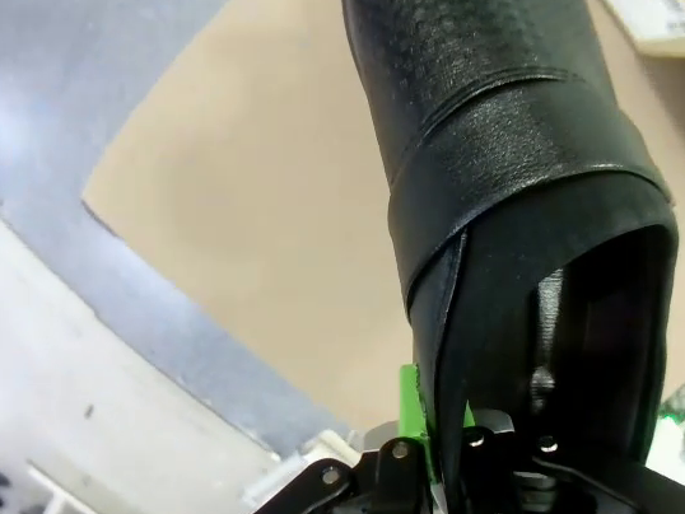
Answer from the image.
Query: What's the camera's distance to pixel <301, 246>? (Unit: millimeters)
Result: 366 mm.
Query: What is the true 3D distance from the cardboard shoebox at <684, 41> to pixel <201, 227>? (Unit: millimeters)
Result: 390 mm.
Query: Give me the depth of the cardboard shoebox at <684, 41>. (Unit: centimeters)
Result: 22.9 cm.
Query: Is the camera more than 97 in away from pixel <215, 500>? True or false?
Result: False.
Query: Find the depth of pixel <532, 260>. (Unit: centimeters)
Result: 8.1 cm.
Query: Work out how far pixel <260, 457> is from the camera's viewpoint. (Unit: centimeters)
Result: 167.0 cm.
